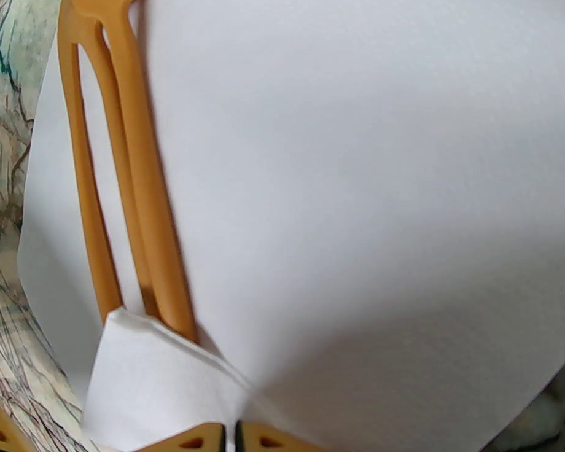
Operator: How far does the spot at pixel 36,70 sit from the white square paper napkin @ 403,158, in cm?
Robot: 17.7 centimetres
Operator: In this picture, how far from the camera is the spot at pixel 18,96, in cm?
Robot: 17.8 centimetres
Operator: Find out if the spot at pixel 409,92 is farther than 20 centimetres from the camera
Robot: nope
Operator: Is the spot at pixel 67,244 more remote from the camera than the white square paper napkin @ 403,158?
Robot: yep
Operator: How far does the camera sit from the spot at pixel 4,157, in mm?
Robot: 199 millimetres
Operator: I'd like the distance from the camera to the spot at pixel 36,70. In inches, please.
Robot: 6.3 inches
